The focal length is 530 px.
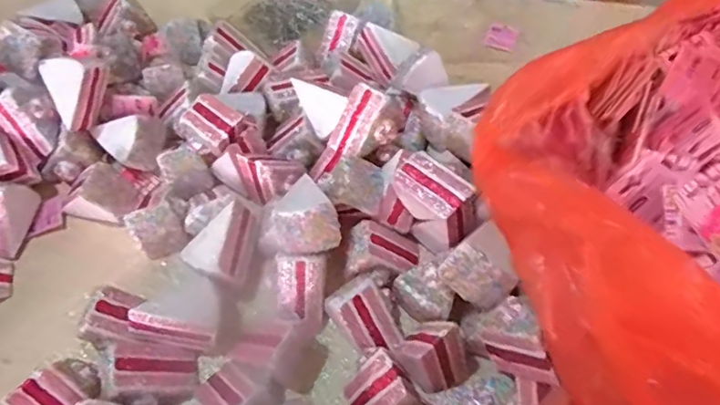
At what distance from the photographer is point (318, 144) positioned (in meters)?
0.69

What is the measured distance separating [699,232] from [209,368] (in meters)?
0.50

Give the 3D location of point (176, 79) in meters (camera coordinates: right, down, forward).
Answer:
(-0.262, -0.175, 0.763)

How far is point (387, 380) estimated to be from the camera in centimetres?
50.0

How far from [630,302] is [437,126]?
350 millimetres

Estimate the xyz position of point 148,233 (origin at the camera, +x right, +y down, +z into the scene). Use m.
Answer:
(-0.255, 0.038, 0.642)

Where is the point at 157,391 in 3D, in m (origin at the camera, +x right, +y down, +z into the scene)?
(-0.209, 0.195, 0.550)

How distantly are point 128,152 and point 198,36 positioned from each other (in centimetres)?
23.9

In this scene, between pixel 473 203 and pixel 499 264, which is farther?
pixel 473 203

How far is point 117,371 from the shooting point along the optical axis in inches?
20.89

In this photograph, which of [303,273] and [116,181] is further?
[116,181]

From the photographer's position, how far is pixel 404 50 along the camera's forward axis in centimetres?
75.3

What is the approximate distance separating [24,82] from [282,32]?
0.37 m

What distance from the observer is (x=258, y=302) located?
627 mm

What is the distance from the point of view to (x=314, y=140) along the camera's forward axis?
68.6cm

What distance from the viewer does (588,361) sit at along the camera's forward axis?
15.11 inches

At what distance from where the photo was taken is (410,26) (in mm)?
888

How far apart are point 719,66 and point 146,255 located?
633 millimetres

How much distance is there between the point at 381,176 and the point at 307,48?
287 millimetres

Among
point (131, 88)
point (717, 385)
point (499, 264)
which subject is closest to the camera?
point (717, 385)

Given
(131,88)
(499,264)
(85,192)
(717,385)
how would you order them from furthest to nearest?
(131,88) > (85,192) > (499,264) > (717,385)

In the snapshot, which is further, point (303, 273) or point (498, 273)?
point (303, 273)

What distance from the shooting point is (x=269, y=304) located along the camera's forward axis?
2.060 feet
